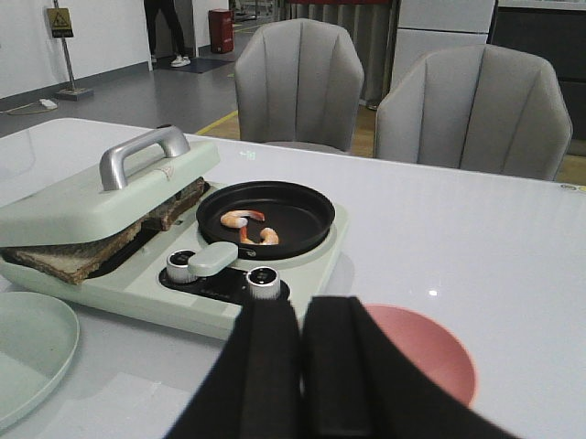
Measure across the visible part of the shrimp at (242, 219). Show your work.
True size ≈ 5.3 cm
Edge pixels: (221, 219), (264, 219)
Size in pixels = 264 - 221 = 43 px
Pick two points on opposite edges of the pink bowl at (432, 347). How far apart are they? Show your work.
True size ≈ 10.2 cm
Edge pixels: (386, 304), (476, 389)
Size in pixels = sqrt((476 - 386)^2 + (389 - 304)^2) = 124 px
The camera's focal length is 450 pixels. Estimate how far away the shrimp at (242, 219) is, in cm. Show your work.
Distance from the camera = focal length * true size / size in pixels = 450 * 5.3 / 43 = 55.5 cm
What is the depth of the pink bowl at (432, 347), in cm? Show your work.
Distance from the camera = focal length * true size / size in pixels = 450 * 10.2 / 124 = 37.0 cm
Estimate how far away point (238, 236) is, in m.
0.517
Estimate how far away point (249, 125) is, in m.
1.729
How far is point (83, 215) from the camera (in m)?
0.412
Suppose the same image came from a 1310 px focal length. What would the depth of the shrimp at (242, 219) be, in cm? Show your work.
Distance from the camera = focal length * true size / size in pixels = 1310 * 5.3 / 43 = 161.5 cm
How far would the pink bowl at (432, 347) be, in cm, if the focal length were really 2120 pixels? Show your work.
Distance from the camera = focal length * true size / size in pixels = 2120 * 10.2 / 124 = 174.4 cm
